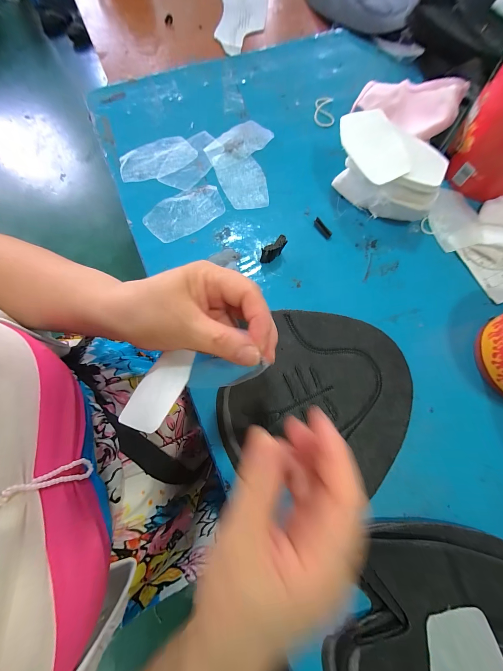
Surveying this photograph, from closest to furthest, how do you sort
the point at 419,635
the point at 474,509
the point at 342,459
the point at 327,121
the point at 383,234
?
1. the point at 342,459
2. the point at 419,635
3. the point at 474,509
4. the point at 383,234
5. the point at 327,121

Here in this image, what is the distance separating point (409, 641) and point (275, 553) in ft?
0.529

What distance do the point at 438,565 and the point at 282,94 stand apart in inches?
21.24

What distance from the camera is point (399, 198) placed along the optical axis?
0.867 feet

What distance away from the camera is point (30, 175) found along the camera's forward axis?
1.281 meters

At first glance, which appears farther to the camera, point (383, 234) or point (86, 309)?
point (383, 234)

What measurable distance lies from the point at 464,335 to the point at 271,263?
0.707 feet

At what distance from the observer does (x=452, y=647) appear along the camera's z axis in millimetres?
179

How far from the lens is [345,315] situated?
0.873 feet

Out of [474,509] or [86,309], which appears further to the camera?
[474,509]

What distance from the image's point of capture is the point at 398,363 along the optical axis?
25.3cm

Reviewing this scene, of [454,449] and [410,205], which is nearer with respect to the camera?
[454,449]

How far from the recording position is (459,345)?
263 mm

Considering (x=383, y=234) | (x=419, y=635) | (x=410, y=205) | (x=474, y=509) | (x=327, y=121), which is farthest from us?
(x=327, y=121)

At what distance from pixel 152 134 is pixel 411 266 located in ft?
1.189

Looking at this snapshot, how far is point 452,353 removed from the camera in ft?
0.856

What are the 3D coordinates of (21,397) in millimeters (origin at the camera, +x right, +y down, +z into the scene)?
(-136, 37, 152)

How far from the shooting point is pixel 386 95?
0.309 m

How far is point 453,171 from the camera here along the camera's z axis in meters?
0.305

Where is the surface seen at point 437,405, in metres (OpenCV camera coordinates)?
(0.180, 0.068, 0.247)

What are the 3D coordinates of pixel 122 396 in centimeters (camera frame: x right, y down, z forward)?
(-14.1, 6.7, 28.0)

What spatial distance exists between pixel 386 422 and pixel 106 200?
1565mm

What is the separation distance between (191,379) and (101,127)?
353 millimetres
